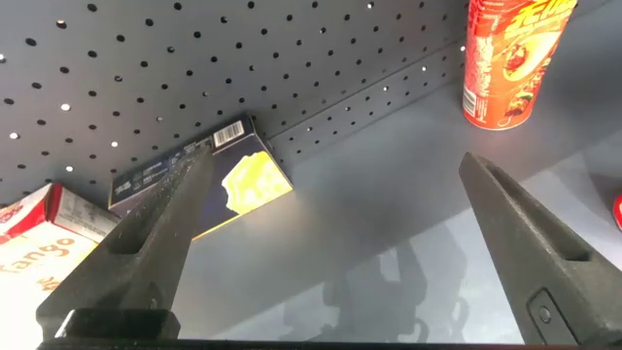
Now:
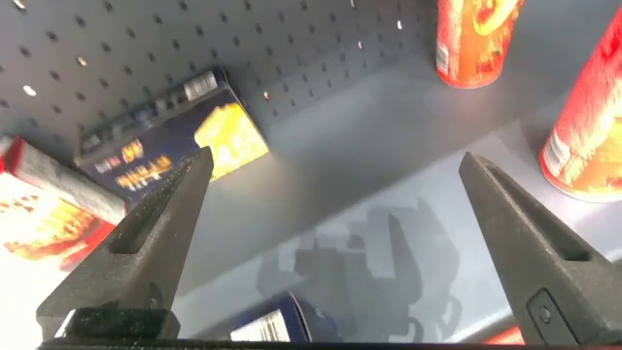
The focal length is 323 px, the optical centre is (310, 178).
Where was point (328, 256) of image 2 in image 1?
[353, 305]
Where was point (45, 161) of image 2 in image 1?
[80, 205]
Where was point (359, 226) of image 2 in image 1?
[384, 274]
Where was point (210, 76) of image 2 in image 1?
[238, 125]
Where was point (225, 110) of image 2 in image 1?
[252, 157]
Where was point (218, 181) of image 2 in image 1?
[241, 218]
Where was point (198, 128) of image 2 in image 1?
[226, 176]
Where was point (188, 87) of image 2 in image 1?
[216, 135]
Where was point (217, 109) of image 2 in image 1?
[244, 158]
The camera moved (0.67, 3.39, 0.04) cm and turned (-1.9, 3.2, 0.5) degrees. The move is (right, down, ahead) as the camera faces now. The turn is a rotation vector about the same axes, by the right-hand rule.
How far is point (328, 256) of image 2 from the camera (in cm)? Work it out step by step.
Same point in image 1: (353, 305)
Lens distortion: small
With the camera's turn undone = (353, 305) rotated by (1.9, -3.2, -0.5) degrees = (335, 292)
Shift in y = 292 − 256 = 36 px
Pixels from centre = 292 − 178 = 114 px
Depth = (focal length × move down − pixels from centre × move ahead) ÷ shift = (323 × 3.39 − 114 × 0.04) ÷ 36 = (1094.97 − 4.56) ÷ 36 = 1090.41 ÷ 36 = 30.3 cm
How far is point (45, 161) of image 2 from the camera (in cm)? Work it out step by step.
Same point in image 1: (80, 205)
Lens distortion: small
With the camera's turn undone = (80, 205) rotated by (1.9, -3.2, -0.5) degrees = (52, 197)
Shift in y = 197 − 161 = 36 px
Pixels from centre = 197 − 178 = 19 px
Depth = (focal length × move down − pixels from centre × move ahead) ÷ shift = (323 × 3.39 − 19 × 0.04) ÷ 36 = (1094.97 − 0.76) ÷ 36 = 1094.21 ÷ 36 = 30.4 cm
